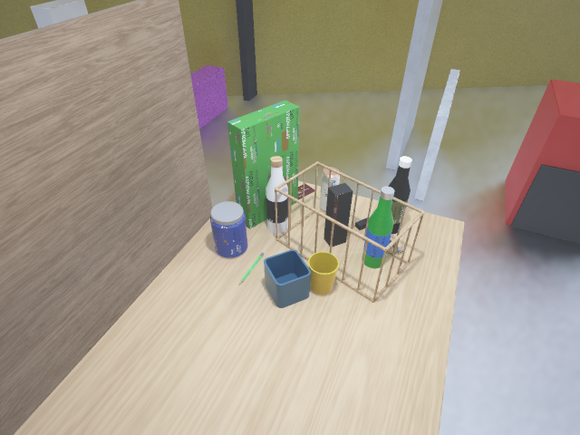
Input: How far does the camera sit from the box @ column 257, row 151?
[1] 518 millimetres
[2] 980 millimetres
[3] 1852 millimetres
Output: [2]
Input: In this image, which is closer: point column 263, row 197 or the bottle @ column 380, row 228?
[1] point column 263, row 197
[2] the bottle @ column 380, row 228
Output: [2]
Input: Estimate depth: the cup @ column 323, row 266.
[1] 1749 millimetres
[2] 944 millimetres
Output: [2]
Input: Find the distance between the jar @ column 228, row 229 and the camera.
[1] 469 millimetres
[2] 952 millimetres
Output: [2]
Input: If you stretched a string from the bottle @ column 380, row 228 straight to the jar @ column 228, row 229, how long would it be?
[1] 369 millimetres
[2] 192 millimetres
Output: [1]
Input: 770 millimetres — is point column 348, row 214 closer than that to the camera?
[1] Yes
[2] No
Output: [2]
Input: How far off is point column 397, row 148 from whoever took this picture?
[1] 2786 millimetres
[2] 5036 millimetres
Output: [1]
